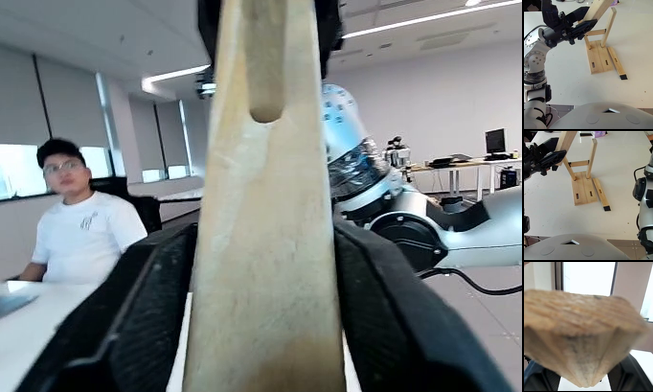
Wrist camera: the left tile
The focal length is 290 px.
Next, the distance between the slotted leg located at x=263, y=279 and the spot at x=222, y=69.
=> 2.8 inches
Quick one: depth of the slotted leg located at x=263, y=279?
=> 3.0 inches
Who's farther from the camera here, the spot at x=451, y=219 or the spot at x=162, y=295?
=> The spot at x=451, y=219
Depth check: is the spot at x=263, y=318 in front of the spot at x=93, y=195 from the camera's point of view?
=> Yes
Of the two, the spot at x=115, y=212 and the spot at x=322, y=267, which one is farther back?
=> The spot at x=115, y=212
Quick one: depth of the spot at x=222, y=69?
=> 4.0 inches
How far from the spot at x=263, y=318 is the spot at x=322, y=267?
=> 0.8 inches
